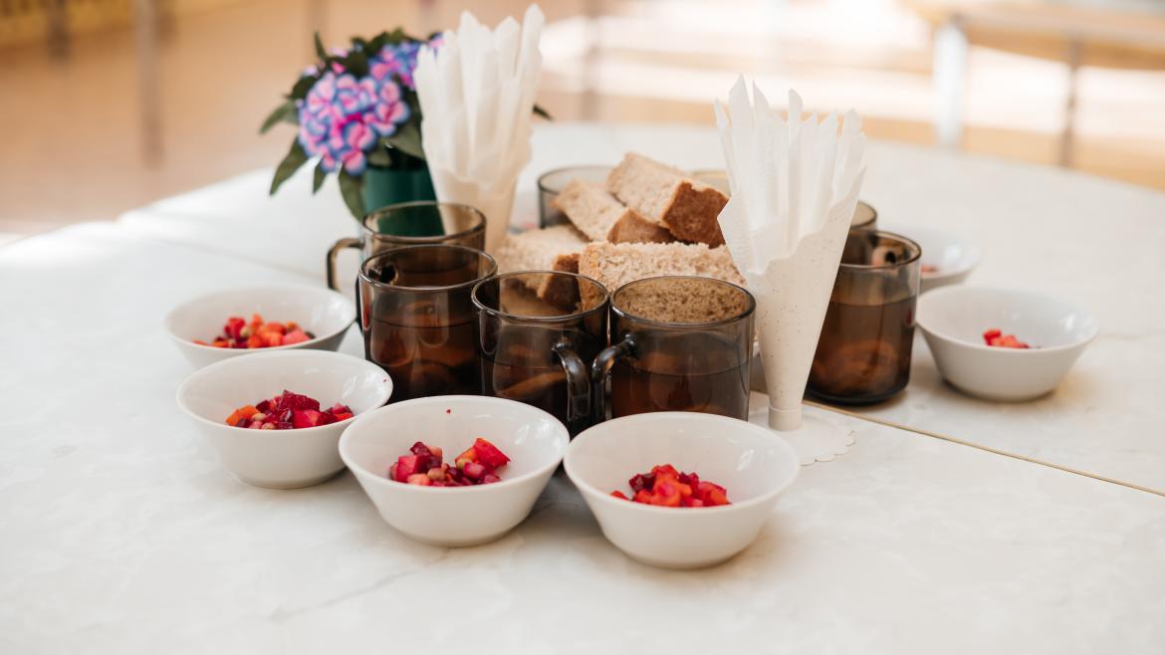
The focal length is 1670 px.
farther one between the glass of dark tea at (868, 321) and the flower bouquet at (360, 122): The flower bouquet.
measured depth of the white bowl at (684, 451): 36 inches.
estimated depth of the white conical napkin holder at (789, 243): 38 inches.
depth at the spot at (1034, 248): 53 inches.
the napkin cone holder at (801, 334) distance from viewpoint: 39 inches.
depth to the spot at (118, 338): 46 inches.
